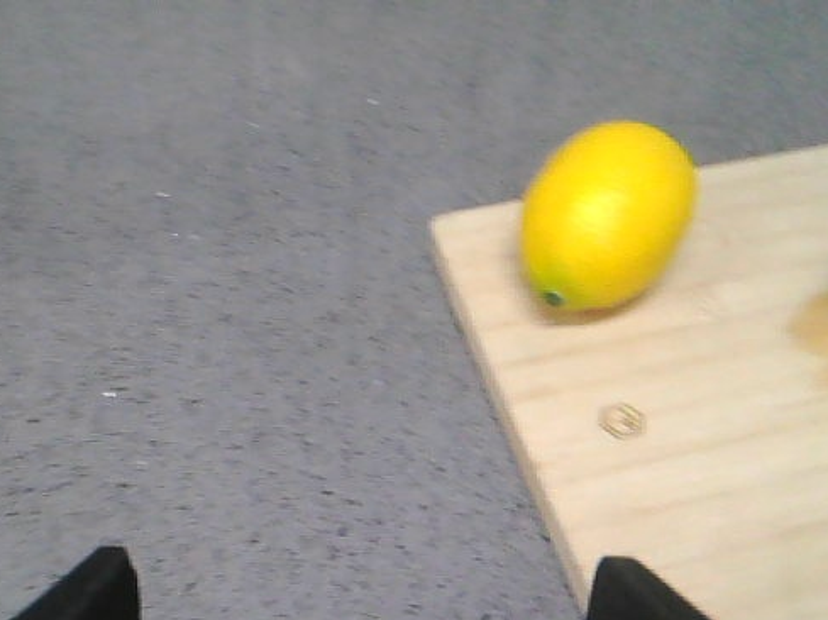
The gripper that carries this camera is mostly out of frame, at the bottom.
Determine the axial distance between the fingertips and the lemon.

About 22.4 cm

Where does the lemon sit laterally compared with the fingertips?

9.6 cm right

Do the fingers need to come up or go down in the wrist cam's view to aim at the lemon?

Up

